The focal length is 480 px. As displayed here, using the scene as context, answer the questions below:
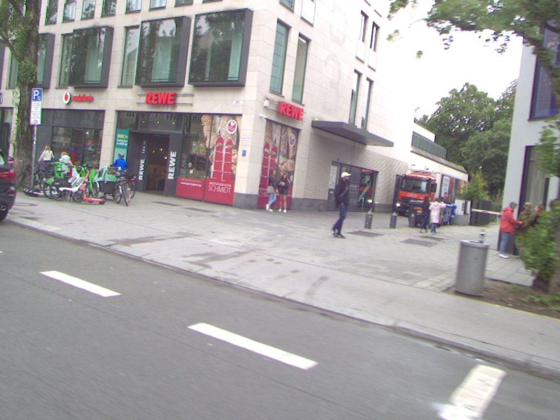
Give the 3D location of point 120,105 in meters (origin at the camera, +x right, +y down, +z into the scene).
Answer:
(-8.39, -5.31, 25.22)

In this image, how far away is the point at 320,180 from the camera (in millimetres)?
25755

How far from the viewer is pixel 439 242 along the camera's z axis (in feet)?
53.6

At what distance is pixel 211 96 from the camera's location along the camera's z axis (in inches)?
851

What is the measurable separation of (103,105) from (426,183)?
22.3 metres

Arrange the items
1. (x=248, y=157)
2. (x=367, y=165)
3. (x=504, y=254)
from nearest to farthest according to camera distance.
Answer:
(x=504, y=254) → (x=248, y=157) → (x=367, y=165)

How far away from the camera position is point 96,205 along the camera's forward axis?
1558cm

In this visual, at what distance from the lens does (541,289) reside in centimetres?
822

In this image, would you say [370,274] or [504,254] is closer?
[370,274]

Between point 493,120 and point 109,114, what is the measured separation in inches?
2378

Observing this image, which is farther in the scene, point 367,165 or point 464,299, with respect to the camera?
point 367,165

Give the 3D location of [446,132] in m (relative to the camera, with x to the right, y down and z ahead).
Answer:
(25.38, -11.44, 71.24)

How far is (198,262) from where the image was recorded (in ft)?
27.0

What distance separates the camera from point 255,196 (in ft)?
68.6

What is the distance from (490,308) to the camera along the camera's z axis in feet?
23.1

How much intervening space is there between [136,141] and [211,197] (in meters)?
5.70

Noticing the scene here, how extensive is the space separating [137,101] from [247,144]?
300 inches

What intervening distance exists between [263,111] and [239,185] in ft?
10.7

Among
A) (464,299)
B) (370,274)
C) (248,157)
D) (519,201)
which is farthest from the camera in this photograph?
(248,157)

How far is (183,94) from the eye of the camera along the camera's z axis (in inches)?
891

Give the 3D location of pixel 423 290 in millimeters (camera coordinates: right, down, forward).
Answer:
(2388, 1283, 7857)

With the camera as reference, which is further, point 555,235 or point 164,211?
point 164,211

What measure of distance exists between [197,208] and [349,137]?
12.7 metres
